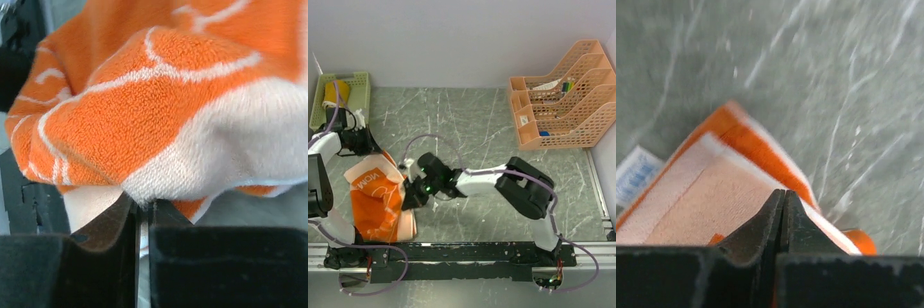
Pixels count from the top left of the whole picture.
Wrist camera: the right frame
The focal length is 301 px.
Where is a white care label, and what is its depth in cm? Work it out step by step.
Position in the image: (630, 178)
Edges: (617, 167), (642, 189)
Apparent size = sqrt((642 - 617)**2 + (189 - 167)**2) = 33 px
True size ~ 1.8 cm
Distance = focal length * true size / apparent size = 301 * 1.8 / 33 = 16.4 cm
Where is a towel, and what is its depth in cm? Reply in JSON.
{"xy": [706, 200], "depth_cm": 19.2}
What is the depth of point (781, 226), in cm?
9.8
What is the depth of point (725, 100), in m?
0.18
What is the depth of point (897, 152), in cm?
27.5
